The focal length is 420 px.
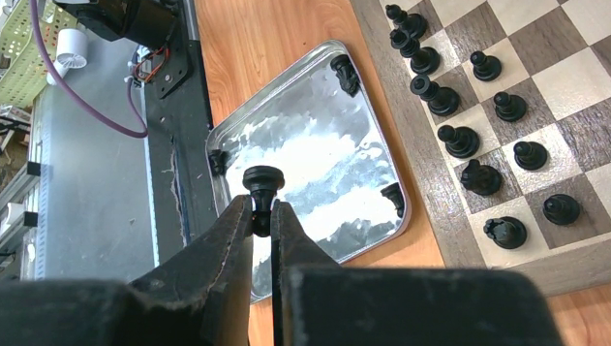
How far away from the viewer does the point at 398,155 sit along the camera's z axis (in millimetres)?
309

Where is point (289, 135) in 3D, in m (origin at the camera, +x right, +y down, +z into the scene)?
(-0.016, -0.035, 0.383)

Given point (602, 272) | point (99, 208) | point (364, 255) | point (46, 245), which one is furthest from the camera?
point (46, 245)

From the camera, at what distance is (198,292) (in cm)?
6.9

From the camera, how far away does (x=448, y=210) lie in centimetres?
26.0

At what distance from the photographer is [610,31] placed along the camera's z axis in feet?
0.73

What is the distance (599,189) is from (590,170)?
1.1 centimetres

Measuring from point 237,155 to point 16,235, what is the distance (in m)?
0.63

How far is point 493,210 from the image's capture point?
24.4 centimetres

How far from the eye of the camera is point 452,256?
25.3cm

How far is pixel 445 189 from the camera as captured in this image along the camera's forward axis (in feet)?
0.86

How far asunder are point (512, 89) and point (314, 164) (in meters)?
0.16

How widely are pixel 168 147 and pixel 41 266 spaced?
0.40 meters

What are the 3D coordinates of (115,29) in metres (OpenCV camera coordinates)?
(-0.236, -0.178, 0.495)

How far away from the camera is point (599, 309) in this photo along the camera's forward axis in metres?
0.23

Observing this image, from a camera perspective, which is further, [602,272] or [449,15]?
[449,15]

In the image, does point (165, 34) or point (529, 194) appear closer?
point (529, 194)

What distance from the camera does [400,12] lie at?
0.28 metres

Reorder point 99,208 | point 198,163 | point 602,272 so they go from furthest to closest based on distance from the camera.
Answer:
point 99,208 > point 198,163 > point 602,272

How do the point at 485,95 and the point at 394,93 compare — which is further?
the point at 394,93

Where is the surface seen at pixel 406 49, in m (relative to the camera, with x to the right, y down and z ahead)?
(0.062, -0.077, 0.260)

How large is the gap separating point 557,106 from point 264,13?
31.5 centimetres

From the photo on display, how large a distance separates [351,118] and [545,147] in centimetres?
14.7
